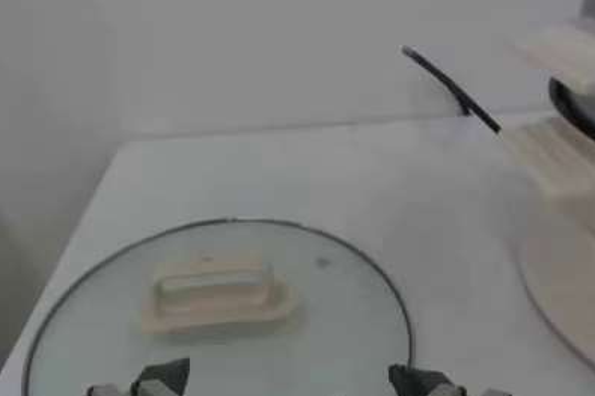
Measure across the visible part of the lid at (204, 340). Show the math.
Real size ≈ 28.8 cm
Edges: (22, 389), (396, 290)
Size in pixels = sqrt((396 - 22)^2 + (389 - 290)^2) = 387 px
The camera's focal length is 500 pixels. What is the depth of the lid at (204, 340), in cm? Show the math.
Depth = focal length * real size / size in pixels = 500 * 28.8 / 387 = 37.2 cm
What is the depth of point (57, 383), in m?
0.35
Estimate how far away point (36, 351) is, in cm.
37.0
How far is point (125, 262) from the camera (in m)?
0.44
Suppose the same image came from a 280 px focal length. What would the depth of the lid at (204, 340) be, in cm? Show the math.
Depth = focal length * real size / size in pixels = 280 * 28.8 / 387 = 20.8 cm
